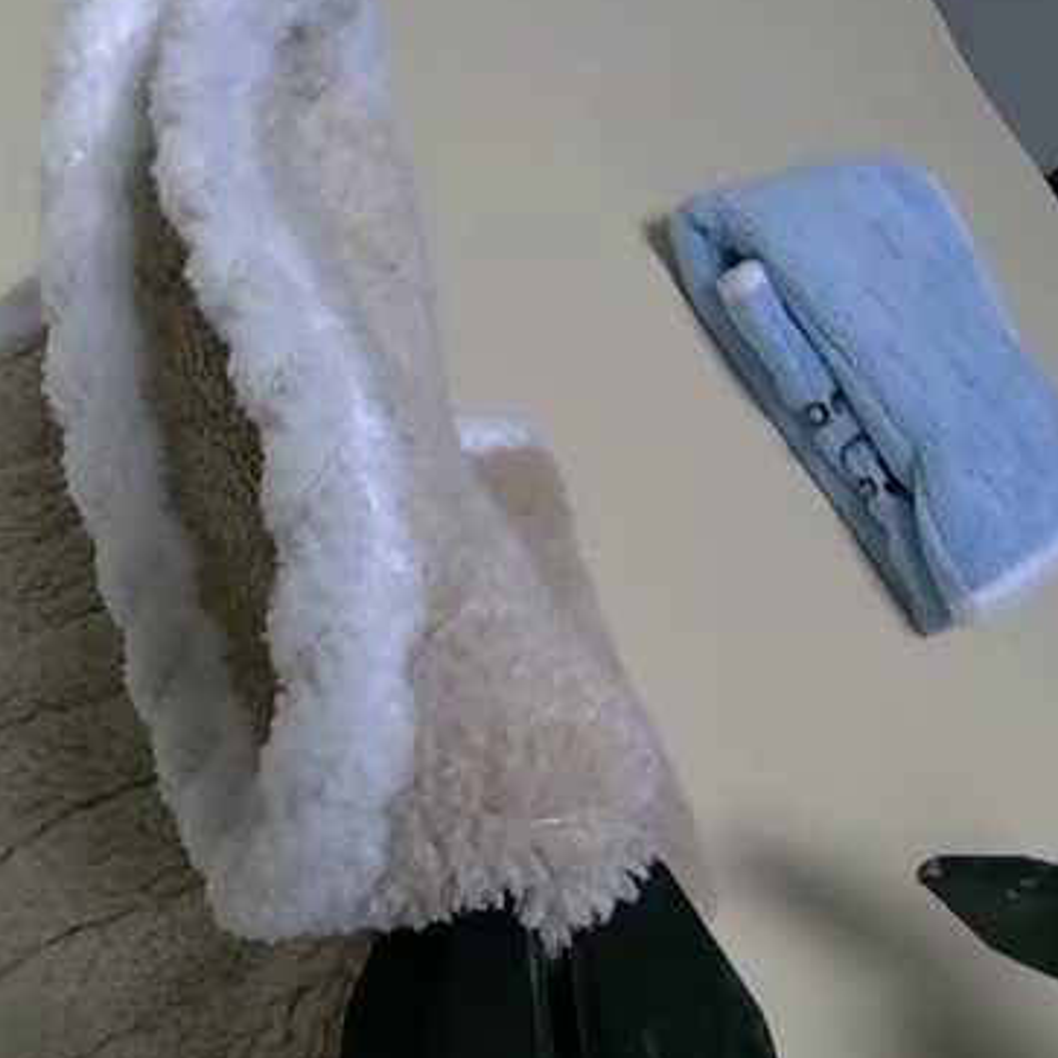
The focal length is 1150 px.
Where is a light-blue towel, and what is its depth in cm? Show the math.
Location: (837, 284)
Edges: (771, 176), (1036, 585)
Span in pixels = √((1036 − 771)² + (585 − 176)²) = 487 px
Physical span ≈ 15.6 cm
Depth = focal length × physical span / span in pixels = 1150 × 15.6 / 487 = 36.8 cm
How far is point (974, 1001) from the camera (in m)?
0.315
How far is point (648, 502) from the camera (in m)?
0.330
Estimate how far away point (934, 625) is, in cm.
36.3
